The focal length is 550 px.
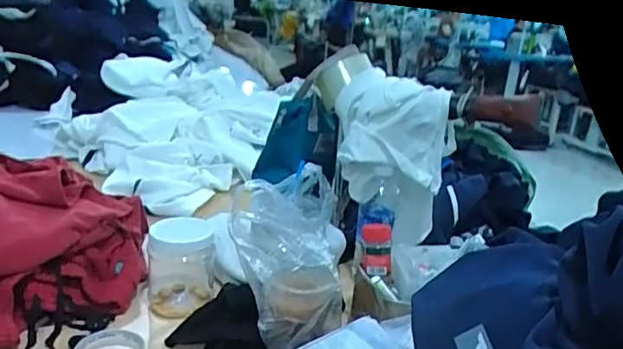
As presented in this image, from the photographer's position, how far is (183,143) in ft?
4.433

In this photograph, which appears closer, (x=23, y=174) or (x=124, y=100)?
(x=23, y=174)

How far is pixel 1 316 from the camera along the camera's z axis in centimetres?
68.3

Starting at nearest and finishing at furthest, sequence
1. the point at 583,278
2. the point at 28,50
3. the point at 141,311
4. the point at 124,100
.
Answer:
the point at 583,278
the point at 141,311
the point at 124,100
the point at 28,50

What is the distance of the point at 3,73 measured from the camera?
163.3 centimetres

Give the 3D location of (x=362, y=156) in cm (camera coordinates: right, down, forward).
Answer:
(8.1, -2.8, 86.5)

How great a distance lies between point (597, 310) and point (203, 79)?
5.059 feet

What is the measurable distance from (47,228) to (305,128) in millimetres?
440

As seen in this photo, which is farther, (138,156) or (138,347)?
(138,156)

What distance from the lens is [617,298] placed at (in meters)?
0.361

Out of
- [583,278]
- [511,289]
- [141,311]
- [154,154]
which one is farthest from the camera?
[154,154]

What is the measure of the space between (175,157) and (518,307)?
957mm

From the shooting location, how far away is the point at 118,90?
5.380 ft

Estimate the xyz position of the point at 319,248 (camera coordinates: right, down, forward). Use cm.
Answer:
(1.0, 9.1, 67.4)

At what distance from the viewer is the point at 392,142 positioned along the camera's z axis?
0.847 m

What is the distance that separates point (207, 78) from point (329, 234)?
1.096m

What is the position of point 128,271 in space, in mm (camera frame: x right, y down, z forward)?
(-273, 145, 815)

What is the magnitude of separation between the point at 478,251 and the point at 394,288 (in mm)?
235

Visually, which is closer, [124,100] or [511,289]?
[511,289]

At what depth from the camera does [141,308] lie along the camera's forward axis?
2.635 feet

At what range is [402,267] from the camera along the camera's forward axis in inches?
29.16

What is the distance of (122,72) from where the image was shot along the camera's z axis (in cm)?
157.7

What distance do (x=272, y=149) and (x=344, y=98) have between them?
0.171m
